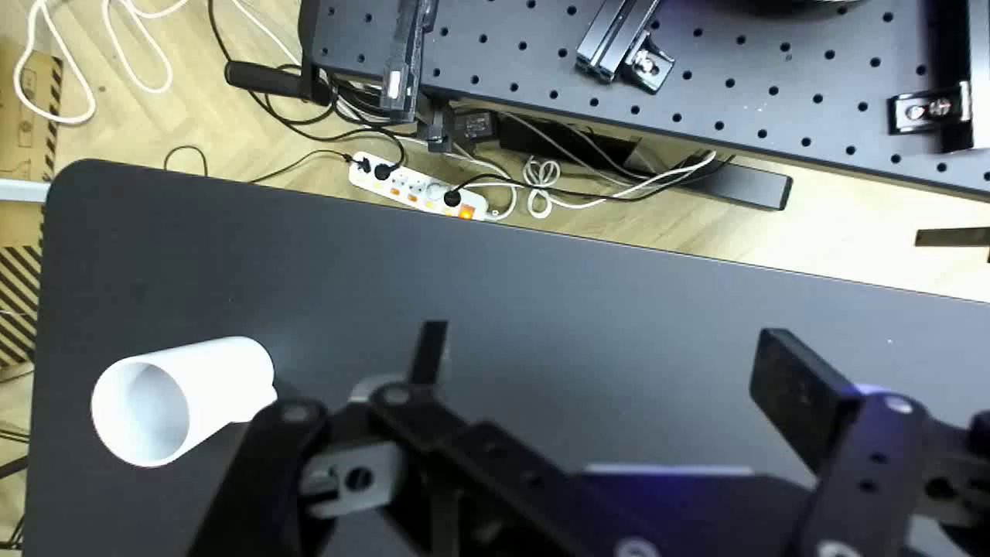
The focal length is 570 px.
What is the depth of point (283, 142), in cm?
149.1
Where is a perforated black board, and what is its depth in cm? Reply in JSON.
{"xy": [697, 85], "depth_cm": 46.1}
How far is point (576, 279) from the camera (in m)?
0.500
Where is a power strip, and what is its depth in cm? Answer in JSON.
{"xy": [417, 189], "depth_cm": 133.3}
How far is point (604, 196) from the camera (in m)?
1.318
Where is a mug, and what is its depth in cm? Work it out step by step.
Position in the image: (208, 391)
Endpoints: (173, 348), (194, 446)
Span in pixels = √((194 − 173)² + (446 − 348)²) = 100 px
Physical span ≈ 8.1 cm
Depth = focal length × physical span / span in pixels = 570 × 8.1 / 100 = 46.2 cm
